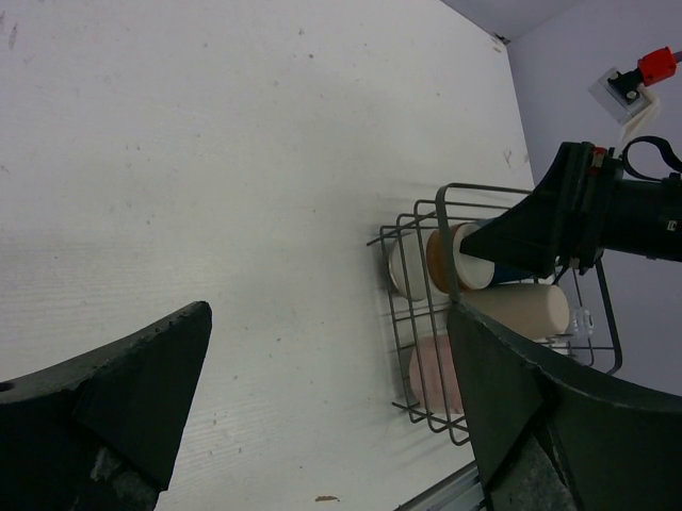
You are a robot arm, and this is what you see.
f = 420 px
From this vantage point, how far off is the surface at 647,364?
72.0 centimetres
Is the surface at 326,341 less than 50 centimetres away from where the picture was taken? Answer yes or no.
yes
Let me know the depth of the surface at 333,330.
41.1 centimetres
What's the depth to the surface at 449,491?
47.4 centimetres
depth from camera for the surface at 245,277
35.8 centimetres
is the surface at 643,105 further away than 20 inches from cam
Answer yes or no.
no
